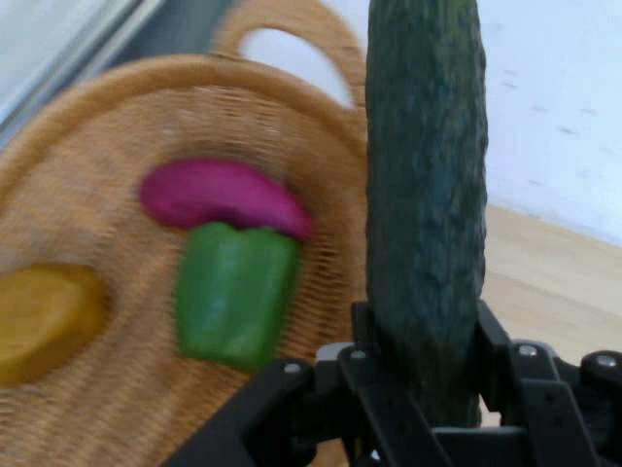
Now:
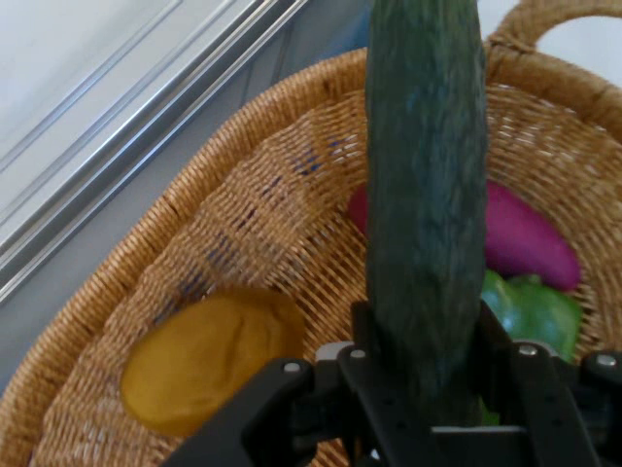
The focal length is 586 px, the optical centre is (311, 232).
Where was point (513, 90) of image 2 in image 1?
[244, 91]
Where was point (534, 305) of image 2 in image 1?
[254, 244]
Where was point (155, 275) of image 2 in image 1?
out of view
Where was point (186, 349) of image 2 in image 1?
out of view
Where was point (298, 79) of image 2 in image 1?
[73, 94]
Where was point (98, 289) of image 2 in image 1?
out of view
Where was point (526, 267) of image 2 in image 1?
[262, 219]
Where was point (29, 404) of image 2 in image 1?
out of view
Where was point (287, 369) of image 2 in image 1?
on the gripper
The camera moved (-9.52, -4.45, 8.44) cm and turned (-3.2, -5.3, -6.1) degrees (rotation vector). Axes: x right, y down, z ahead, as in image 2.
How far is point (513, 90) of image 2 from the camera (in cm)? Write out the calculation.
In image 1: (244, 91)
Lens distortion: small
Corrected for the turn = (244, 91) rotated by (3.2, 5.3, 6.1) degrees = (315, 53)
Disparity in x = 315 - 513 = -198 px
Pixels from centre = 315 - 311 = 4 px
Depth = (focal length × move right - pixels from centre × move ahead) / disparity = (586 × (-9.52) - 4 × 8.44) / (-198) = (-5578.72 - 33.76) / (-198) = -5612.48 / (-198) = 28.3 cm
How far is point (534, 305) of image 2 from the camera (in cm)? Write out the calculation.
In image 1: (254, 244)
Lens distortion: small
Corrected for the turn = (254, 244) rotated by (3.2, 5.3, 6.1) degrees = (309, 208)
Disparity in x = 309 - 534 = -225 px
Pixels from centre = 309 - 311 = -2 px
Depth = (focal length × move right - pixels from centre × move ahead) / disparity = (586 × (-9.52) - (-2) × 8.44) / (-225) = (-5578.72 - (-16.88)) / (-225) = -5561.84 / (-225) = 24.7 cm
